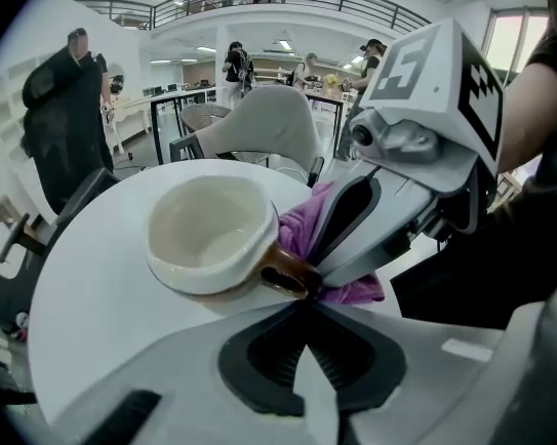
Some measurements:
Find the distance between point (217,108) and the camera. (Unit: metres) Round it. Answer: 0.99 metres
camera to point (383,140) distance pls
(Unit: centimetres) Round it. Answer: 9 centimetres
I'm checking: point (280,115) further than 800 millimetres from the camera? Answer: no
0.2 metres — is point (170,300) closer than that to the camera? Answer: yes
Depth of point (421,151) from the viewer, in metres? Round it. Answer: 0.06 metres
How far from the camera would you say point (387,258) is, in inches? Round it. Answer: 3 inches
